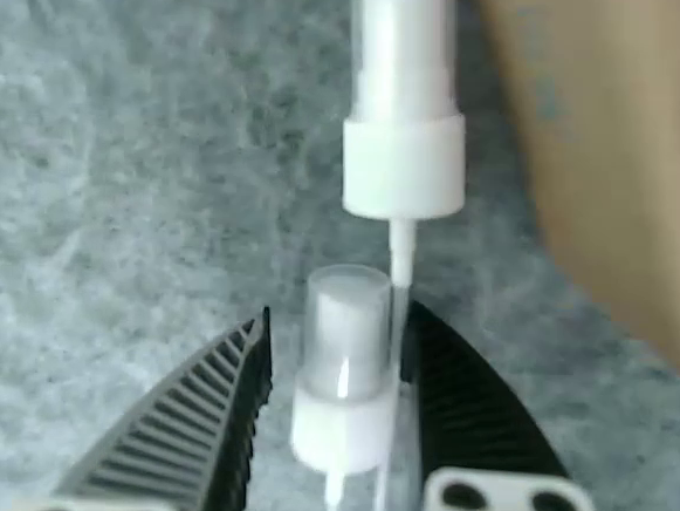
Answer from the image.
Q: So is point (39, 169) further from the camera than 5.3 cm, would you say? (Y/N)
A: Y
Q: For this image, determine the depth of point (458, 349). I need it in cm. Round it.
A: ~11 cm
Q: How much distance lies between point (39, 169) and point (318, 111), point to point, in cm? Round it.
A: ~7 cm
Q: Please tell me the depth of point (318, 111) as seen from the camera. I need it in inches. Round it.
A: ~5 in
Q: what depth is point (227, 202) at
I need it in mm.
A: ~126 mm
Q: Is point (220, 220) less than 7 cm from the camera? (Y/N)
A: N
